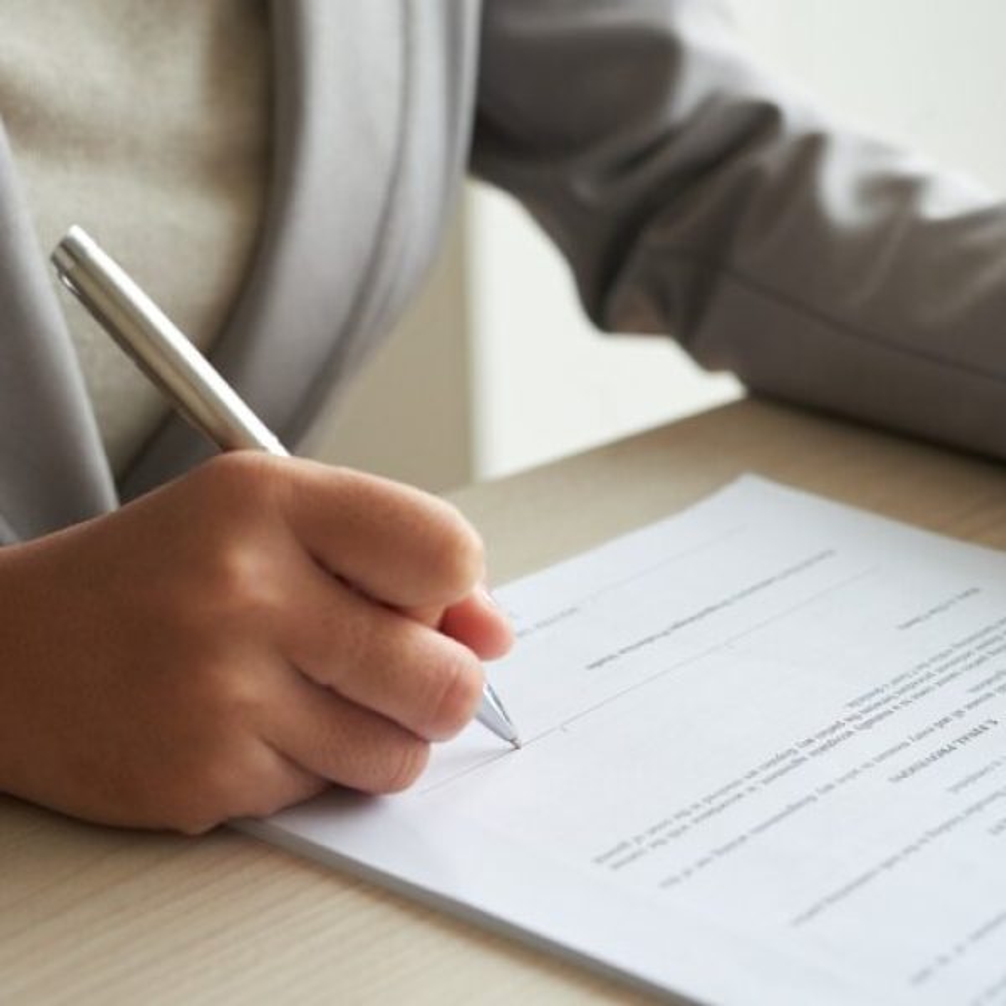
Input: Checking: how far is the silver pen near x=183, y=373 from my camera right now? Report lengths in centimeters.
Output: 56.8 centimeters
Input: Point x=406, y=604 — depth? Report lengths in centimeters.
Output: 54.0 centimeters
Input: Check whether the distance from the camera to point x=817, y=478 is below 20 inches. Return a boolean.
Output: false
